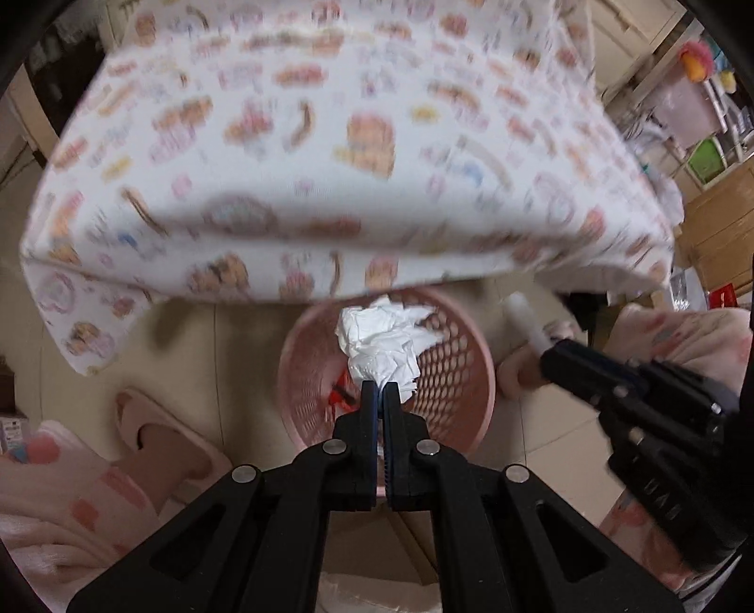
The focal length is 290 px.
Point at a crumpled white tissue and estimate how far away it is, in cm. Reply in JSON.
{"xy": [382, 337], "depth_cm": 13.9}
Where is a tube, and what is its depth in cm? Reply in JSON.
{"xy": [523, 316], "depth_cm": 14.8}
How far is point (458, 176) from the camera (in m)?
0.12
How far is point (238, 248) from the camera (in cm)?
13.3
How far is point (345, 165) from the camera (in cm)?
10.8
